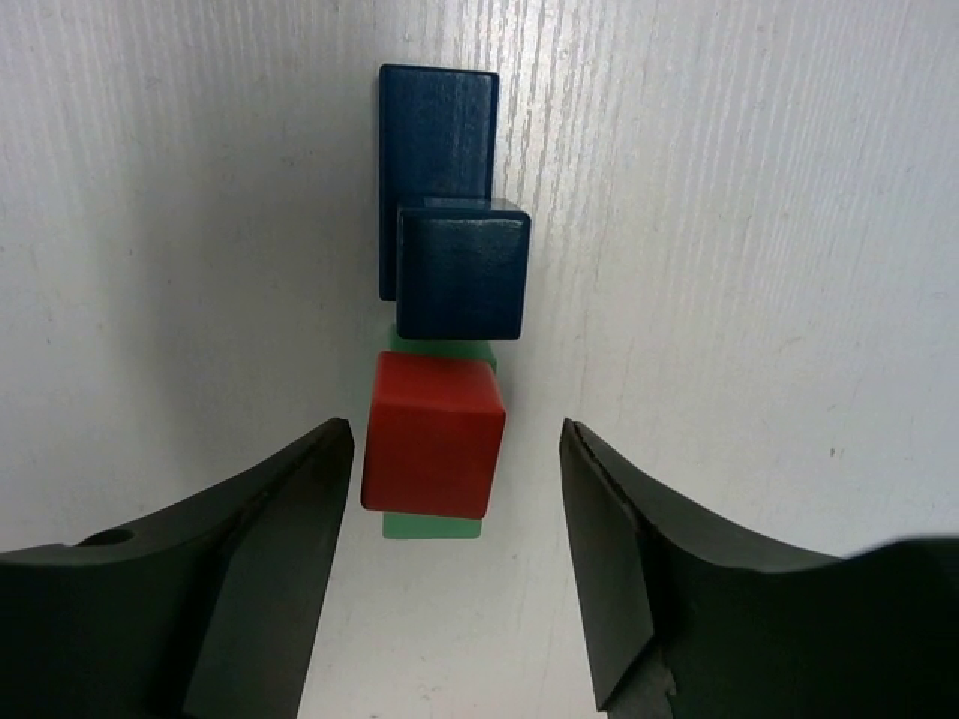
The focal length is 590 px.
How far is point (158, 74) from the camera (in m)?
0.15
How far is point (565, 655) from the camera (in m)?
0.24
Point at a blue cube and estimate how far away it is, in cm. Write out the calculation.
Pixel: (460, 270)
Endpoints: (459, 339), (465, 200)
Apparent size = sqrt((465 - 459)^2 + (339 - 200)^2) = 139 px
Real size: about 3.1 cm
Distance from the camera = focal length * real size / apparent size = 590 * 3.1 / 139 = 13.2 cm
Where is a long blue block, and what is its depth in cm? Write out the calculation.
Pixel: (436, 120)
Endpoints: (379, 182), (492, 182)
Apparent size = 492 - 379 = 113 px
Real size: about 2.9 cm
Distance from the camera = focal length * real size / apparent size = 590 * 2.9 / 113 = 15.1 cm
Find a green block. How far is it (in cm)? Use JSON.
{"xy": [436, 528], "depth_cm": 17.5}
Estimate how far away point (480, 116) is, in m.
0.15
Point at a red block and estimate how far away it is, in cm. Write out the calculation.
Pixel: (436, 436)
Endpoints: (426, 515), (444, 358)
Apparent size = sqrt((444 - 426)^2 + (515 - 358)^2) = 158 px
Real size: about 3.8 cm
Distance from the camera = focal length * real size / apparent size = 590 * 3.8 / 158 = 14.2 cm
